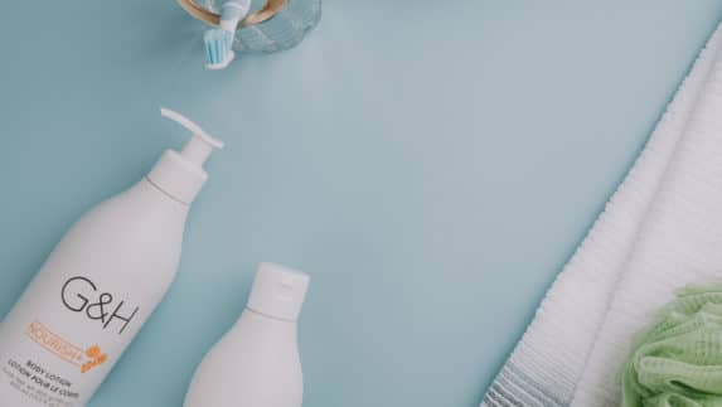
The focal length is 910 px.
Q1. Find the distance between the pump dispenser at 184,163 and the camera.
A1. About 57 centimetres.

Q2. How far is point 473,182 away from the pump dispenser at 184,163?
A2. About 19 centimetres.

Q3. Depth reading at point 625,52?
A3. About 61 centimetres.

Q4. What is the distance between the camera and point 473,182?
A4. About 62 centimetres.

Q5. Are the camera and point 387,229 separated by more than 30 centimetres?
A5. Yep.

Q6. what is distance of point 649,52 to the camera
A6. About 61 centimetres.

